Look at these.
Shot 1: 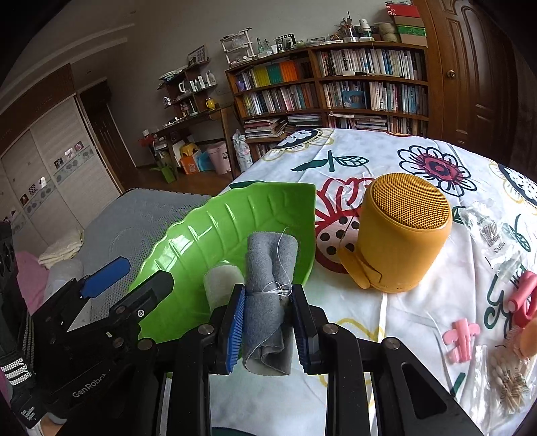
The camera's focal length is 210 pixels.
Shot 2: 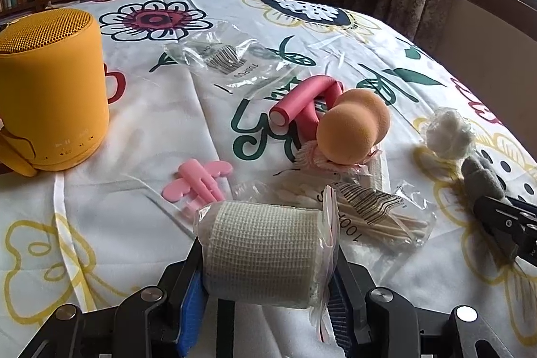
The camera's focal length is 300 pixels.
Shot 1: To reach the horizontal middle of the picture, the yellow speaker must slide left.
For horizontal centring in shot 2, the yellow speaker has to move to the right.
